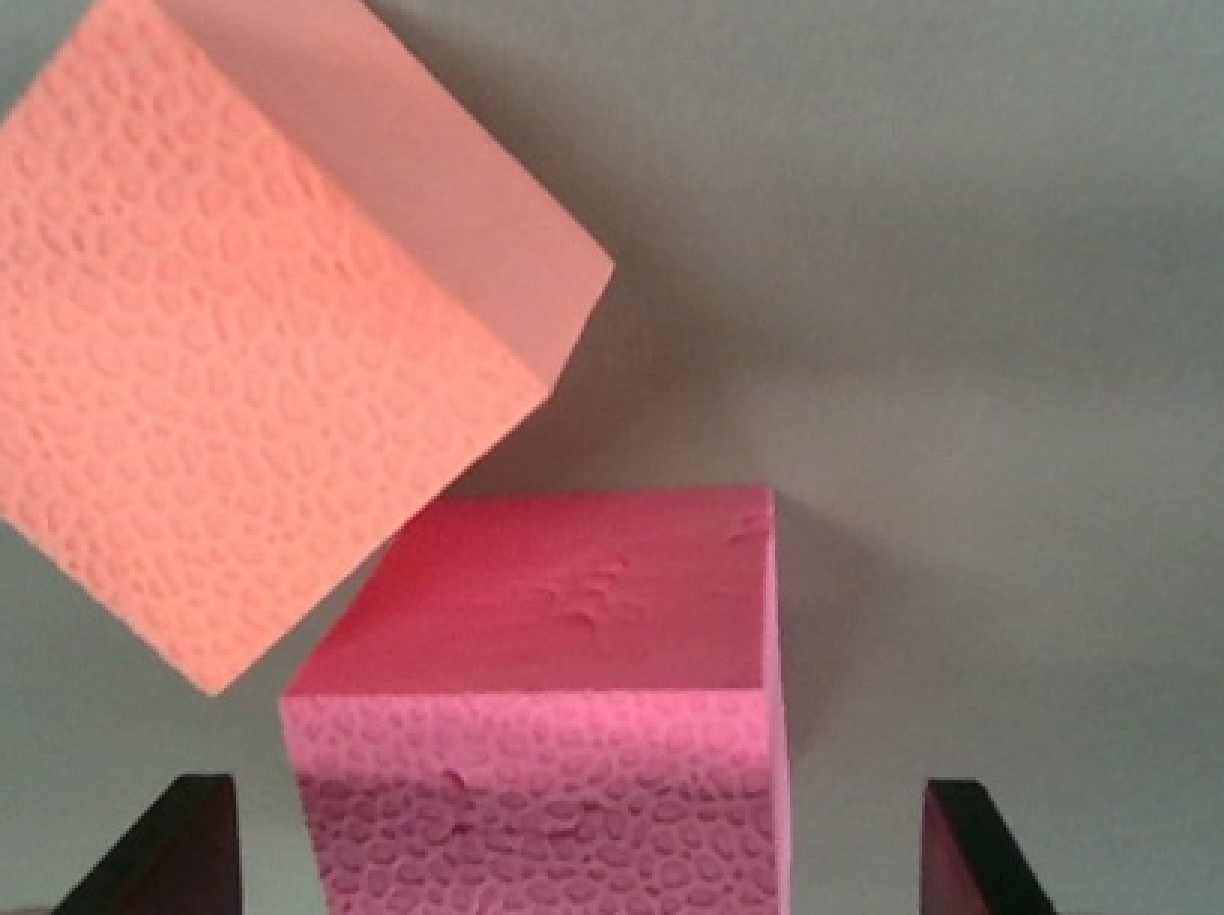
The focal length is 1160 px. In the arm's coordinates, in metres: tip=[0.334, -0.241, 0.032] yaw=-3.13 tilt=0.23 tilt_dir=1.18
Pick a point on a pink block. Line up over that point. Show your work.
Pink block: pixel (534, 731)
Where the gripper would land: (580, 845)
Offset right in the image ≈ -0.001 m
Offset up in the image ≈ 0.034 m
Image right, in the arm's axes = (cos(yaw), sin(yaw)) = (cos(-3.13), sin(-3.13)) = (-1.000, -0.012)
Image up, in the arm's axes = (-sin(yaw), cos(yaw)) = (0.012, -1.000)
Move = offset right · image right + offset up · image up = -0.001 · (-1.000, -0.012) + 0.034 · (0.012, -1.000) = (0.001, -0.034) m
New position = tip + move = (0.334, -0.241) + (0.001, -0.034) = (0.335, -0.275) m
Length of the move = √(0.001² + (-0.034)²) = 0.034 m
Lined up already (within 0.02 m)? 0.034 ≥ 0.02, so no
